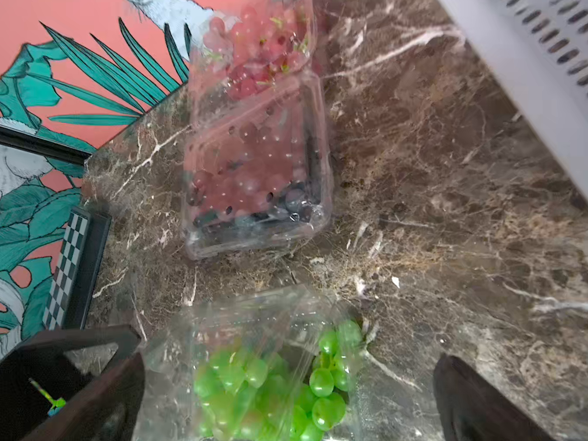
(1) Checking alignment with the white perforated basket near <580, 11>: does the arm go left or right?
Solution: right
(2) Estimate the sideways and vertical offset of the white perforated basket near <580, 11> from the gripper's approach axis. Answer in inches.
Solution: 7.4 in right, 4.2 in up
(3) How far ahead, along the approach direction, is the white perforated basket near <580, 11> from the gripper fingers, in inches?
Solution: approximately 6.3 in
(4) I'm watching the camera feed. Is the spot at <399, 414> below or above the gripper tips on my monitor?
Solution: below
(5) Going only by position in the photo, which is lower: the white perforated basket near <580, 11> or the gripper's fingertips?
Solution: the gripper's fingertips
